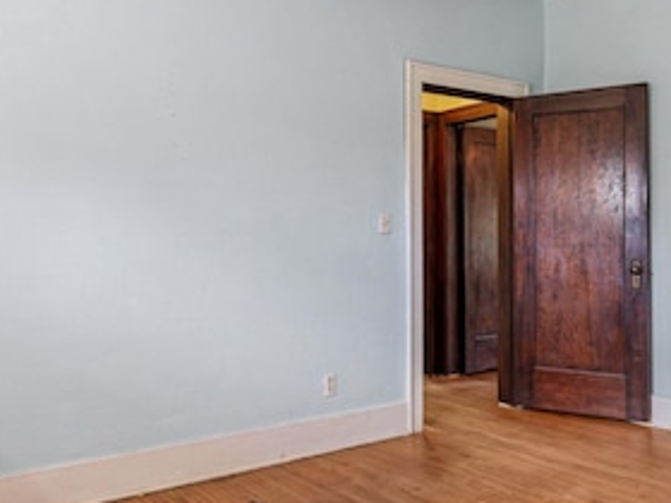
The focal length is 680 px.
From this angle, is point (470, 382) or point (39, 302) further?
point (470, 382)

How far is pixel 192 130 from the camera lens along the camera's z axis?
134 inches

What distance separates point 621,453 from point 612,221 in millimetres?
1474

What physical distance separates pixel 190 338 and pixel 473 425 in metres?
1.97

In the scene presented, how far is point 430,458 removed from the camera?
3.68 metres

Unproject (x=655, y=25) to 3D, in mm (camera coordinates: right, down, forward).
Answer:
(2043, -1441, 4242)

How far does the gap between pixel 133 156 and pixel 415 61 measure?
1.90 m

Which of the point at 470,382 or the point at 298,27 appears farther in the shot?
the point at 470,382

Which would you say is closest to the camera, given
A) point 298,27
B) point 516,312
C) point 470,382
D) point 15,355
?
point 15,355

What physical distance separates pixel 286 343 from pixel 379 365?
67 cm

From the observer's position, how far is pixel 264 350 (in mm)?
3621

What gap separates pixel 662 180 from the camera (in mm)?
4231

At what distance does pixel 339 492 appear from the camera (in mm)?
3223

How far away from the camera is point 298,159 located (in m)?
3.75

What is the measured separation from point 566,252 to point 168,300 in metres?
2.65

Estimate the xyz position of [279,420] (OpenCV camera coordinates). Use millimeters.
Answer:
(-291, 902, 3664)

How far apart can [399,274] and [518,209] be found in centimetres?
116

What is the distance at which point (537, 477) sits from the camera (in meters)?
3.34

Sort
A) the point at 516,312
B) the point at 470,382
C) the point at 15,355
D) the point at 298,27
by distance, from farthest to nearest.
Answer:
the point at 470,382
the point at 516,312
the point at 298,27
the point at 15,355

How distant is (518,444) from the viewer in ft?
12.8

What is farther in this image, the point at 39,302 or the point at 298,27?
the point at 298,27

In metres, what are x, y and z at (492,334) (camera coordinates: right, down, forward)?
(1.46, 0.76, 6.22)

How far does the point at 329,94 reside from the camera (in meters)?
3.87
